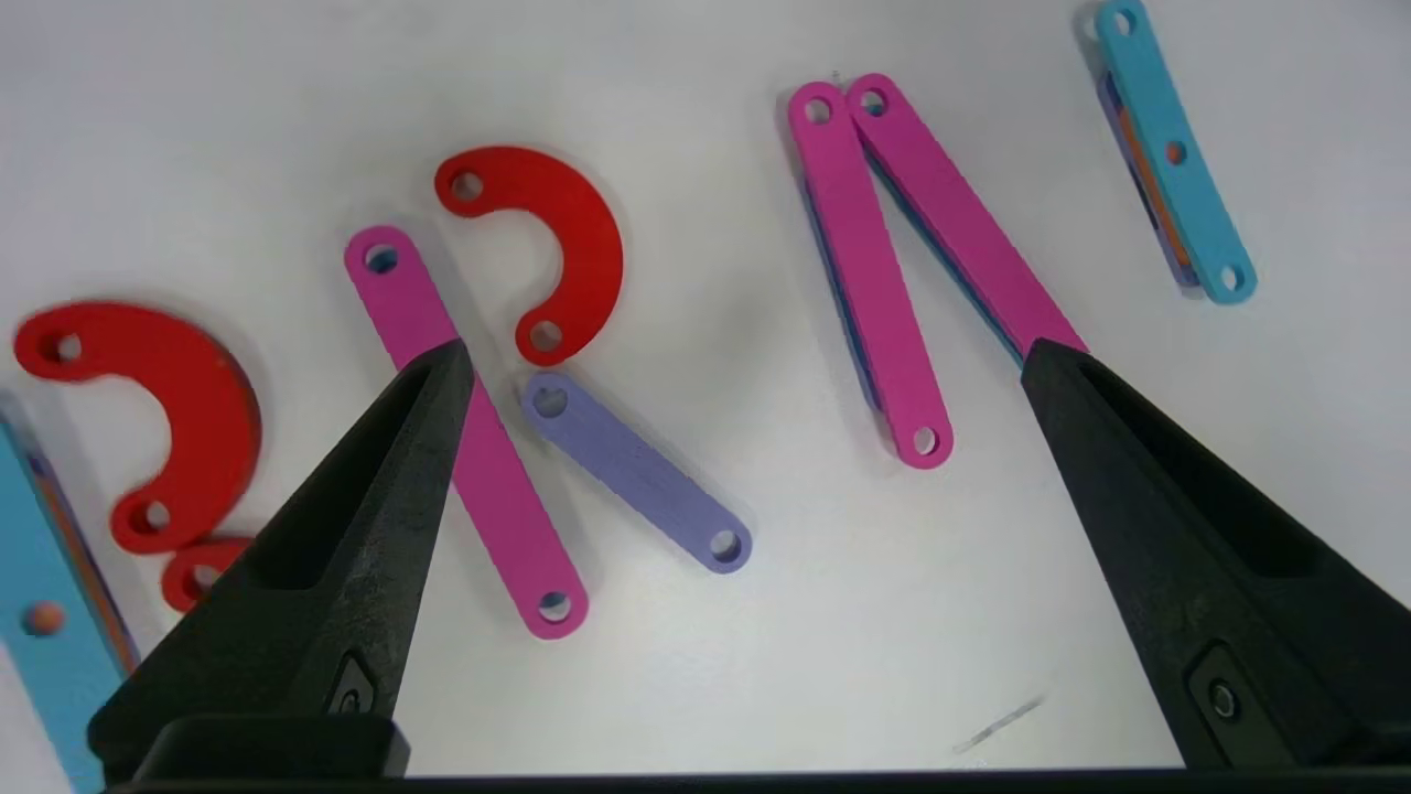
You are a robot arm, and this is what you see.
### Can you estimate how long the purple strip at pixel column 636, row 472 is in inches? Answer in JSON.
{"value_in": 3.4}

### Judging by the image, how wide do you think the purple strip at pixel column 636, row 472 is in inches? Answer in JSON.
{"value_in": 0.7}

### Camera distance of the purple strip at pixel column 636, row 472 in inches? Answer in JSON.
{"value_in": 8.7}

